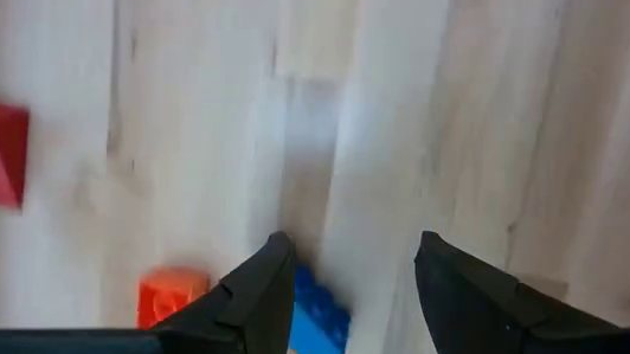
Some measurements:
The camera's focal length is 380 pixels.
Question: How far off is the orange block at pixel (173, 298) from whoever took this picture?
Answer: The camera is separated from the orange block at pixel (173, 298) by 204 mm.

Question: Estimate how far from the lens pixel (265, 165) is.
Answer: Along the camera's viewing axis, pixel (265, 165) is 209 mm out.

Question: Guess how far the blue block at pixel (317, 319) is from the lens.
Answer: The blue block at pixel (317, 319) lies at roughly 188 mm from the camera.

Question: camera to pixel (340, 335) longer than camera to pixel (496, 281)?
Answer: Yes.

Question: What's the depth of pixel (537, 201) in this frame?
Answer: Pixel (537, 201) sits 190 mm from the camera.

